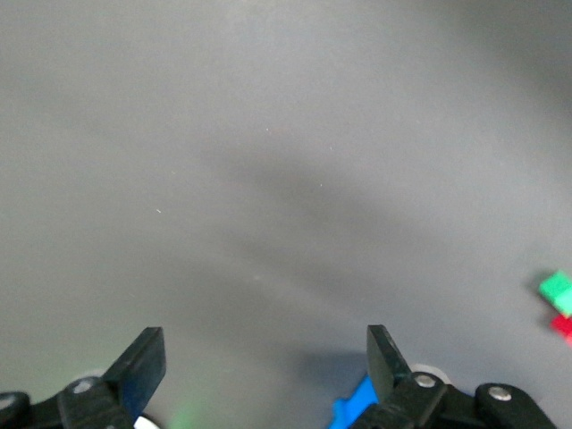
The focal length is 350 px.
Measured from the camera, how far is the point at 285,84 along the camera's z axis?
1.288ft

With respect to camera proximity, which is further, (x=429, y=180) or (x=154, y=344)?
(x=429, y=180)

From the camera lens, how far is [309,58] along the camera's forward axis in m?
0.382

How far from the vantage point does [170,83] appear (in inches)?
15.43

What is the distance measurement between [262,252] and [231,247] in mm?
43

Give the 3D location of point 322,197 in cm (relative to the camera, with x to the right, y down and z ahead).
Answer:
(4.3, -2.6, 44.5)

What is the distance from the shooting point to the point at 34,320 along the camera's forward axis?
1.702 ft

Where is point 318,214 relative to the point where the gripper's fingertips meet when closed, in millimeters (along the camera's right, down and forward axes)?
(49, -68, 289)

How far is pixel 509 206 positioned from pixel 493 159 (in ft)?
0.237

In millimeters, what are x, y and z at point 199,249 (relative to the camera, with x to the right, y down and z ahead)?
(-122, 43, 474)

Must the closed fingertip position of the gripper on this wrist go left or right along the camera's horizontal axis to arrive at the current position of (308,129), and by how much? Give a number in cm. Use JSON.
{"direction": "right", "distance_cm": 3.4}

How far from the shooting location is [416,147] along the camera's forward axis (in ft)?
1.379

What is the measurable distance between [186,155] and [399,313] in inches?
14.72

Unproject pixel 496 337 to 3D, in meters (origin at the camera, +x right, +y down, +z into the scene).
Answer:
(0.322, 0.185, 0.533)

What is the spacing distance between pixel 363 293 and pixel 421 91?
27.9 cm

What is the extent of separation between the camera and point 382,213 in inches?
17.83

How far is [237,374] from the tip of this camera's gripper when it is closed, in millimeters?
446

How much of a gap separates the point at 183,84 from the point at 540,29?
39.5 centimetres

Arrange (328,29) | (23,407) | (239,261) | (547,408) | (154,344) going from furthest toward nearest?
(547,408) > (239,261) > (328,29) > (154,344) > (23,407)

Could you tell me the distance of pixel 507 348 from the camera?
54.1 cm

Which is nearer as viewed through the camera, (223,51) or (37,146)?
(223,51)

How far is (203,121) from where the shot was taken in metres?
0.408

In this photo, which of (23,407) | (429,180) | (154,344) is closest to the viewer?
(23,407)

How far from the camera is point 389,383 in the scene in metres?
0.116

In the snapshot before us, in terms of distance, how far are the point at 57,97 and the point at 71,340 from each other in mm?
362

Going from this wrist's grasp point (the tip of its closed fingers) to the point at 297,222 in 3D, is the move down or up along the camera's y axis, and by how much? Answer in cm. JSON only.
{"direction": "up", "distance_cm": 5.6}

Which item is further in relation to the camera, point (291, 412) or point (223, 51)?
point (291, 412)
